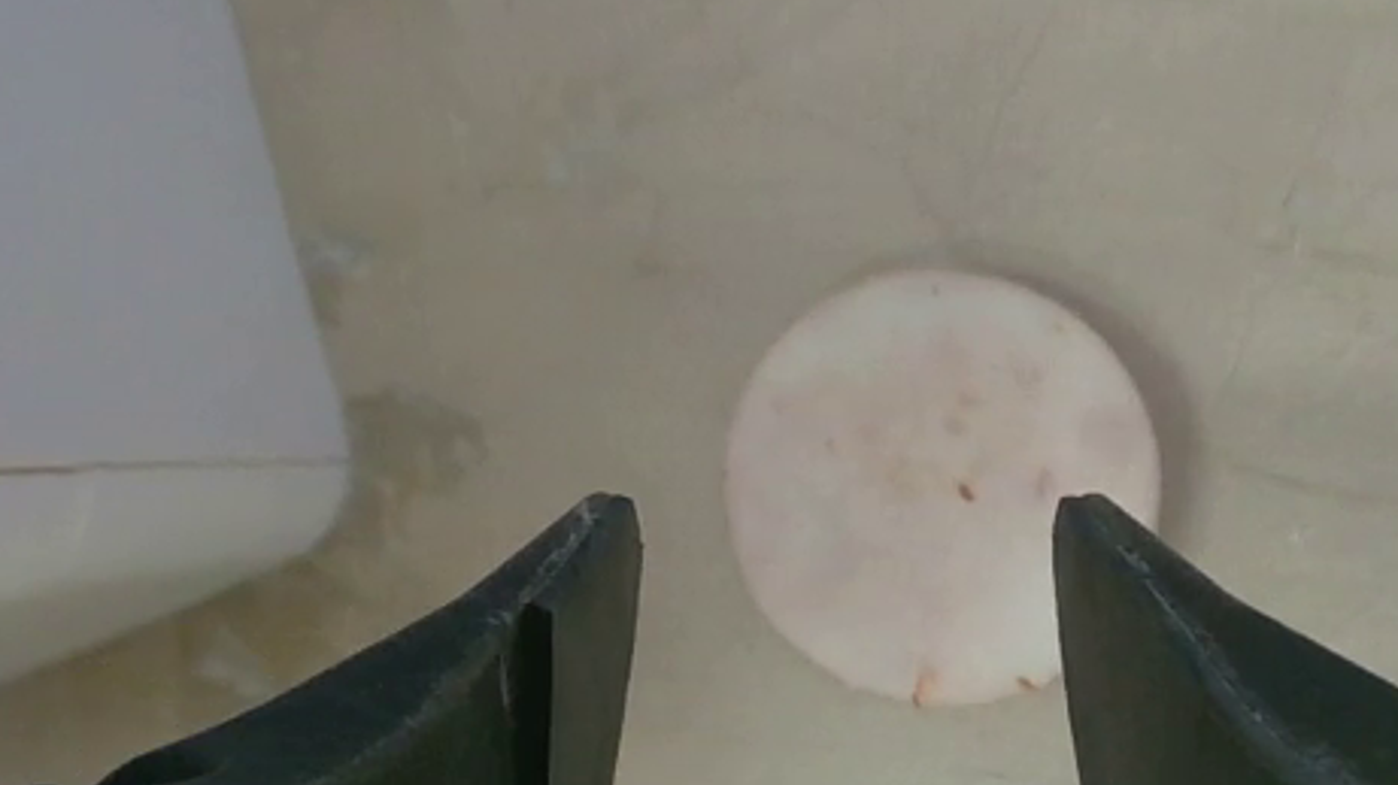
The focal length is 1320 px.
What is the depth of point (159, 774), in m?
0.074
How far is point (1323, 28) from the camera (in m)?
0.254
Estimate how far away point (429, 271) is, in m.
0.306
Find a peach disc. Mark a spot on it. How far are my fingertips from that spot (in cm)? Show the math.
Where the fingertips would meet: pixel (844, 520), depth ≈ 15.0 cm
Peach disc: pixel (944, 477), depth ≈ 25.8 cm
Forward = object depth − fingertip depth = 25.8 − 15.0 = 10.8 cm
Right of the fingertips ≈ 1.8 cm
Down from the fingertips ≈ 0.3 cm
Straight-line distance = √(forward² + right² + down²) = √(10.8² + 1.8² + 0.3²) = 11.0 cm
